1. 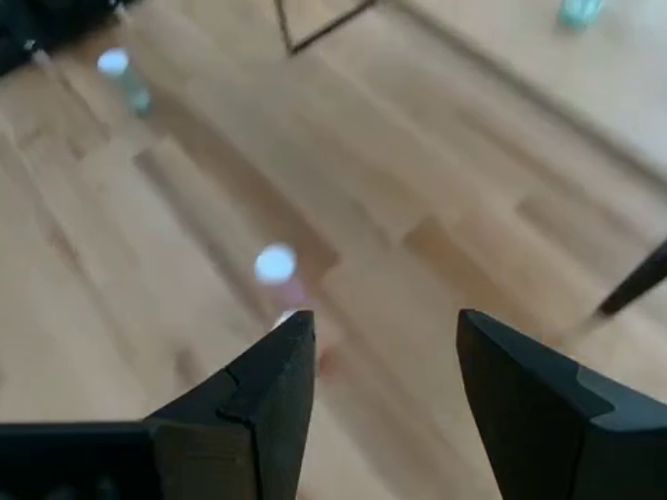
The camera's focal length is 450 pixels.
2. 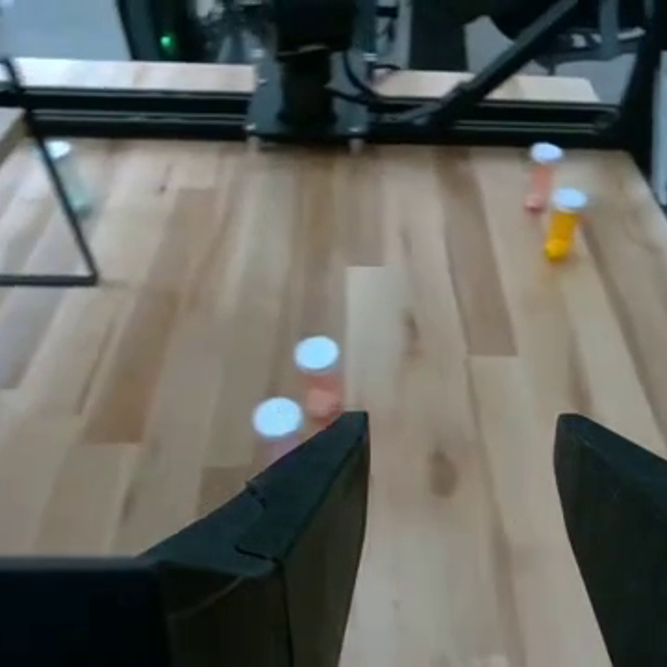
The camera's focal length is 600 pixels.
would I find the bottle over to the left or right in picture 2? right
